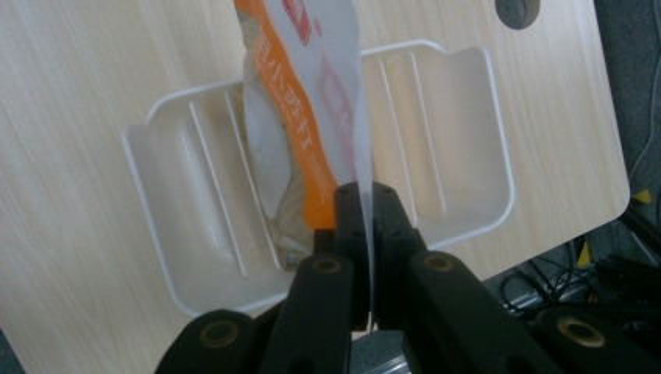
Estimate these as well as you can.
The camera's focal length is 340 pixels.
1. Of the two, the spot at x=580, y=131 and the spot at x=385, y=167, which one is farther back?
The spot at x=580, y=131.
2. How far is the spot at x=644, y=246 from me, looking through this camera?
Approximately 111.8 cm.
3. So how far away from us is the spot at x=231, y=141 in this picture?
Approximately 28.3 cm.
4. Give me the range from the camera to the spot at x=600, y=236.
Approximately 110.6 cm.
5. The spot at x=490, y=242 is how far from the camera?
Approximately 34.3 cm.
6. Can you tell how far the spot at x=646, y=242 is from the camera?
Approximately 101.6 cm.
7. how far away is the spot at x=600, y=236 from the spot at x=490, y=242
Approximately 106.1 cm.
